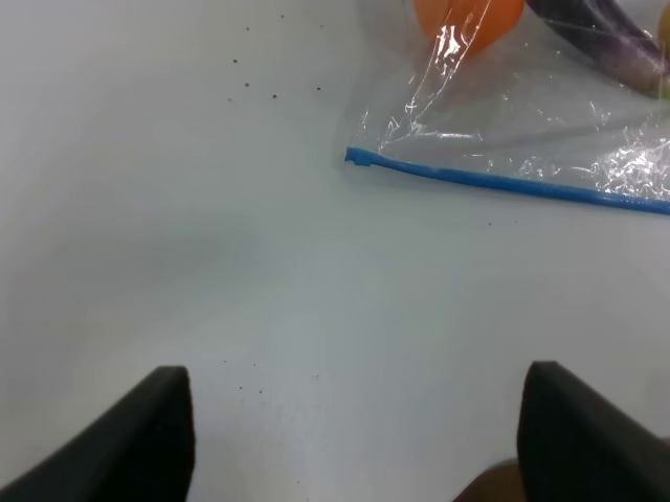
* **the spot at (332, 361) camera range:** 38.1 centimeters.
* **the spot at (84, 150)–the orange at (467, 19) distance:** 27.2 centimeters.
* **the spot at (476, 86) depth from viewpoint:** 44.3 centimeters.
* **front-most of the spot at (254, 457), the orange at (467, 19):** The spot at (254, 457).
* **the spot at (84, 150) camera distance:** 43.0 centimeters.
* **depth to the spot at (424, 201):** 42.1 centimeters.
